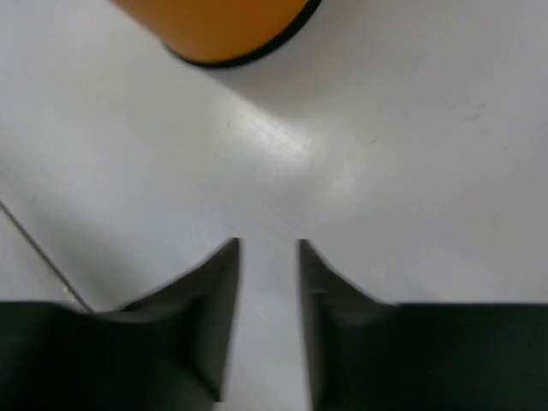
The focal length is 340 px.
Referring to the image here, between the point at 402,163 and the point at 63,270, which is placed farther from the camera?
the point at 63,270

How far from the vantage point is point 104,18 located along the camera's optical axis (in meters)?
0.425

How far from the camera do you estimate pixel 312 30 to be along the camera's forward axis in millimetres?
326

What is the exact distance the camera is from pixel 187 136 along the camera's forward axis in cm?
36.9

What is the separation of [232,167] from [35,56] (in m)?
0.362

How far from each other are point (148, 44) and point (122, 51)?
4.1 cm

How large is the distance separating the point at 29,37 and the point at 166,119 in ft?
0.939

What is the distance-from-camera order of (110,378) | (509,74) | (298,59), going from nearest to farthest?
(110,378) → (509,74) → (298,59)

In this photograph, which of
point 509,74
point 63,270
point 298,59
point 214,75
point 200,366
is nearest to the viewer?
point 200,366

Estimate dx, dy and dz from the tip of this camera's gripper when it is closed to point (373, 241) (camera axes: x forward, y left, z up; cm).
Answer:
(14.3, -8.6, -1.5)

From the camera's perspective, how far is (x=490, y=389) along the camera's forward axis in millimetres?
29

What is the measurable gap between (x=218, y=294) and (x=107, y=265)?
1.112ft

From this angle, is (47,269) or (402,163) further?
(47,269)

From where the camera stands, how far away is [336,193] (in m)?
0.306

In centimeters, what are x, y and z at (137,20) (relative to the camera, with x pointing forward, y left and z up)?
(31.1, 13.5, 17.1)

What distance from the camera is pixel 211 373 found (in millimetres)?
103

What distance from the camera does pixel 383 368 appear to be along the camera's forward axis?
0.044m

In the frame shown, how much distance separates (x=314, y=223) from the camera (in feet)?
1.022

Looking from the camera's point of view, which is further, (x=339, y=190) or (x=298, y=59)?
(x=298, y=59)

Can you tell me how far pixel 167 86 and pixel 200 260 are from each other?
0.664ft

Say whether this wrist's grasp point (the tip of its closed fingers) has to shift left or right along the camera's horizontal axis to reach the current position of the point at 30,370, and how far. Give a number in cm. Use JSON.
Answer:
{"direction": "left", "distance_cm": 2.1}

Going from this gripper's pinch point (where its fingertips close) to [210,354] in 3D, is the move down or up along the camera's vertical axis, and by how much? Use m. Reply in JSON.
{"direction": "down", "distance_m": 0.027}

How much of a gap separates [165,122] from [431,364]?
0.393 m

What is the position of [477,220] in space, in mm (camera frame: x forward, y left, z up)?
(265, -155, -14)

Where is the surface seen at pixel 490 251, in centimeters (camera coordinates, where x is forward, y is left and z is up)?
(26.0, -16.3, -3.8)

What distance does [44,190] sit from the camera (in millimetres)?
441

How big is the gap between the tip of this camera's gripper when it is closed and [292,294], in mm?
178
